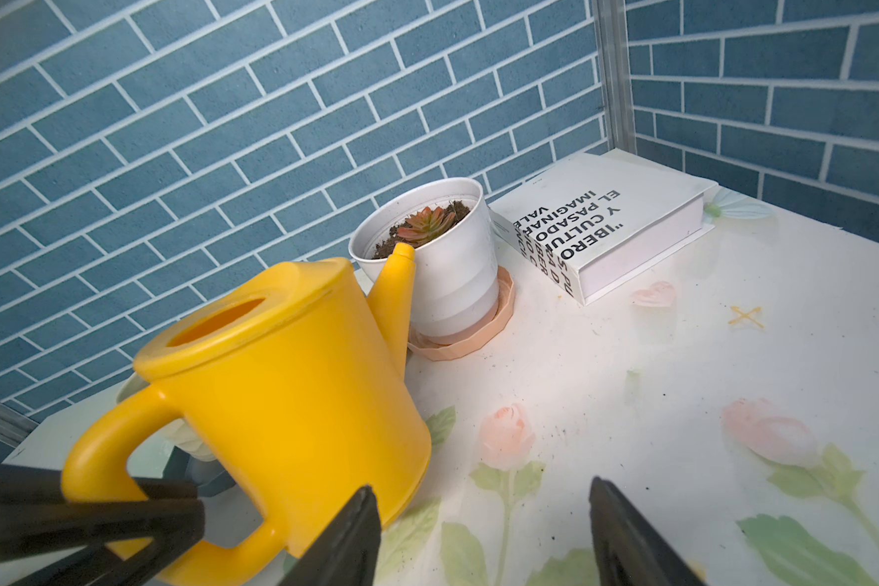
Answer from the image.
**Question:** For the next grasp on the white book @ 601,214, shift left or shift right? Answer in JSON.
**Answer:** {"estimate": "right"}

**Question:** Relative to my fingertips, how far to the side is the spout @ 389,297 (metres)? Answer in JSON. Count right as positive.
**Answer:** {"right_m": -0.057}

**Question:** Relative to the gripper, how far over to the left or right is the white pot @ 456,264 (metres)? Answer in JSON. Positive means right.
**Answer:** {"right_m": -0.018}

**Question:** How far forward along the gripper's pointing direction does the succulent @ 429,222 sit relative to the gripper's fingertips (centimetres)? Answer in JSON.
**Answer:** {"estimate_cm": 25.3}

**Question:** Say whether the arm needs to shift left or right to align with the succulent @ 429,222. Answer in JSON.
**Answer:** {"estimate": "left"}

